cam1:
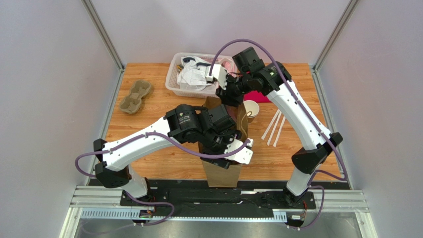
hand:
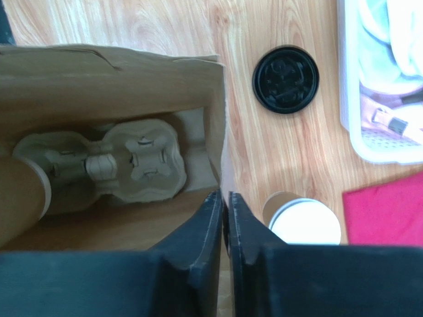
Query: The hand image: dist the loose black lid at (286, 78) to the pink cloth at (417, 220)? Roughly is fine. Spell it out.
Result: Three hundred twelve millimetres
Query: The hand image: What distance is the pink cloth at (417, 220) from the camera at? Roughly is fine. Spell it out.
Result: Four hundred seventy-one millimetres
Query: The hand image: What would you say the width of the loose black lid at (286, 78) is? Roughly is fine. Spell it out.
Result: Ninety-three millimetres
